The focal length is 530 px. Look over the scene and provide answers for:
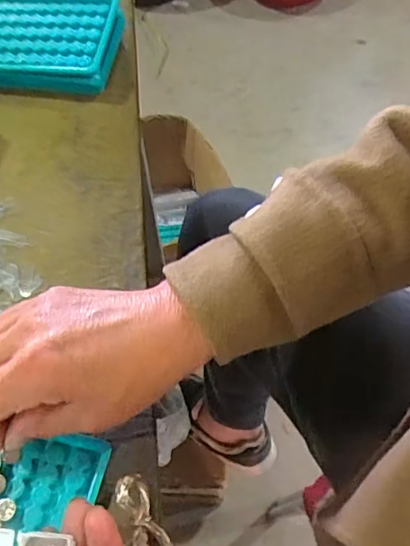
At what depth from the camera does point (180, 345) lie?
0.266 m

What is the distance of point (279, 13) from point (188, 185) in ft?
2.472

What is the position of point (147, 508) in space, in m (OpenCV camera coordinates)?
(-0.031, 0.126, 0.275)

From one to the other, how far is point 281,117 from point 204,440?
980mm

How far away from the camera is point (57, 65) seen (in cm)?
43.5

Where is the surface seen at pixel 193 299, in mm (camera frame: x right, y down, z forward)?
(-6, 14, 272)

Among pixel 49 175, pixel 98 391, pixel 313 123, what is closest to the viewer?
pixel 98 391

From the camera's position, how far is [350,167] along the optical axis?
29.6 centimetres

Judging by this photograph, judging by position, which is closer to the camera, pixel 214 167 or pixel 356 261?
pixel 356 261

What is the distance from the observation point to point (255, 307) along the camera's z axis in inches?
10.76

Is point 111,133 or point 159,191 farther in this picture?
point 159,191

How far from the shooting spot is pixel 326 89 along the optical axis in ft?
4.884

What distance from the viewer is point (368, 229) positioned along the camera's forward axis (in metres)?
0.284

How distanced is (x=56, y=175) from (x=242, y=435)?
0.461 m

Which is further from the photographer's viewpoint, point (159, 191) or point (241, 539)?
point (159, 191)

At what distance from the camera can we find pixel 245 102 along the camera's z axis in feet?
4.820

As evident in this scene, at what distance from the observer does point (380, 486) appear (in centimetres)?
34.3

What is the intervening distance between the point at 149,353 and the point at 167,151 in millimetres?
891

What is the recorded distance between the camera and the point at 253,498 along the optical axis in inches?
35.89

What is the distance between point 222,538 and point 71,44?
2.677 feet

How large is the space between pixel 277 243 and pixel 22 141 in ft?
0.830

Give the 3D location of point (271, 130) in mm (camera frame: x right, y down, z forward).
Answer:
(177, -373, 1410)

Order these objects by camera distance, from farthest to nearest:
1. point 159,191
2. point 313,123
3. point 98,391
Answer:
point 313,123, point 159,191, point 98,391
